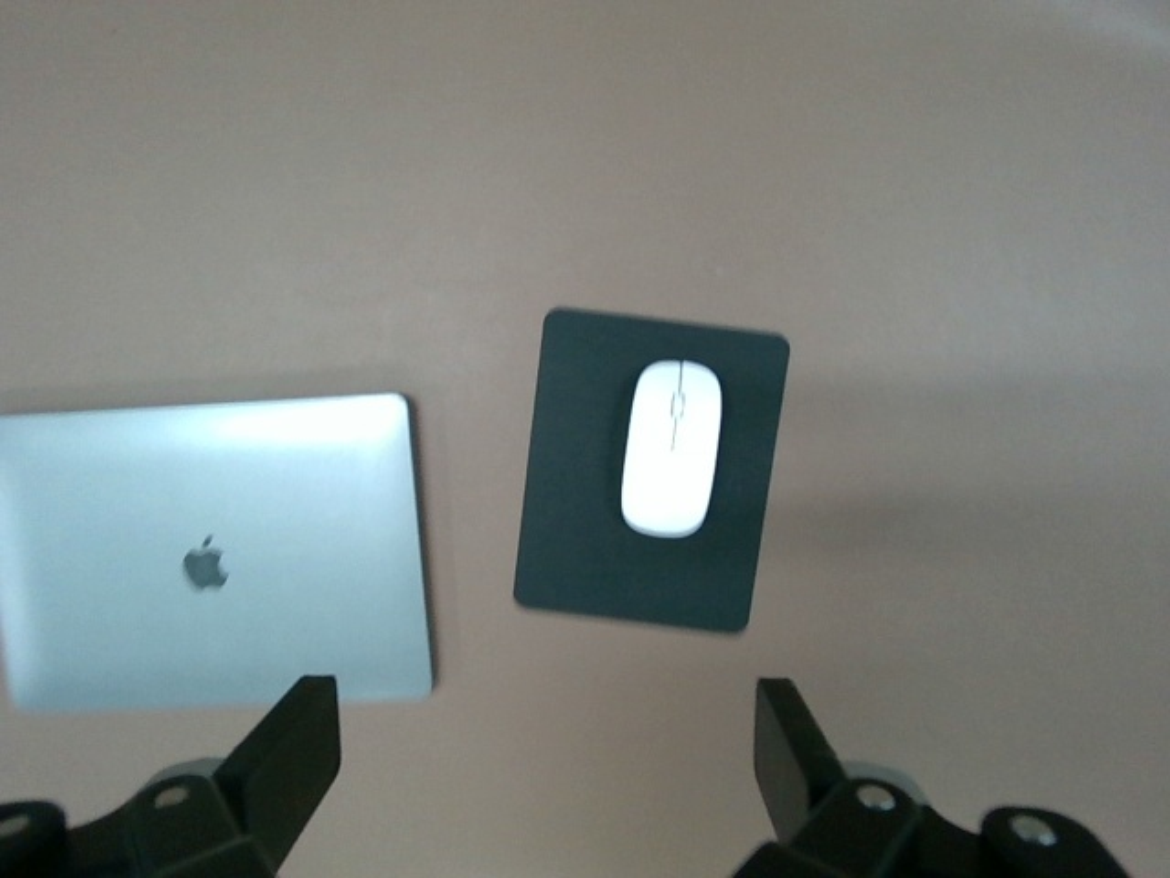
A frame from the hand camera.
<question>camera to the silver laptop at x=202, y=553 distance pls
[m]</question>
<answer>0.487 metres.</answer>
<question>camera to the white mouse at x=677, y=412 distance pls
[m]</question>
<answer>0.455 metres.</answer>
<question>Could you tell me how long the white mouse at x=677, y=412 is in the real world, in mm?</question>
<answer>117 millimetres.</answer>
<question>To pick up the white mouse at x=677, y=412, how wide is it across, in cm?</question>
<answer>5.7 centimetres.</answer>
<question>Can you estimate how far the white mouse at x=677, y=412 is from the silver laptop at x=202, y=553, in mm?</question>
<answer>340 millimetres.</answer>
